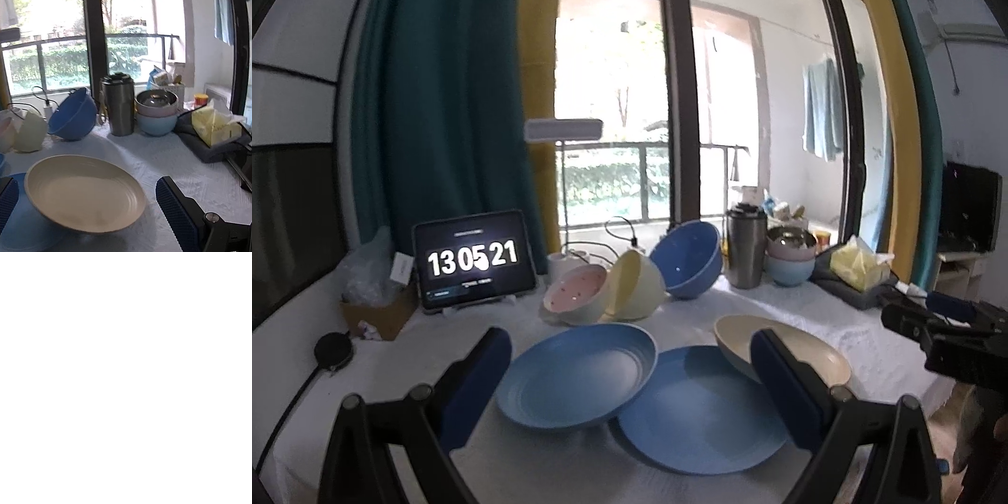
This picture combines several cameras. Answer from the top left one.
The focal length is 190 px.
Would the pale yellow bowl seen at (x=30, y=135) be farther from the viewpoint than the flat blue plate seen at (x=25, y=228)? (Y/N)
Y
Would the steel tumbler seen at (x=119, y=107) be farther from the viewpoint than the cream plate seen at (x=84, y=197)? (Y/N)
Y
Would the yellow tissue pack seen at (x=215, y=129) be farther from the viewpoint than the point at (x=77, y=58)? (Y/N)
N
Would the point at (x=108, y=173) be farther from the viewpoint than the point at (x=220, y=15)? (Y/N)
N
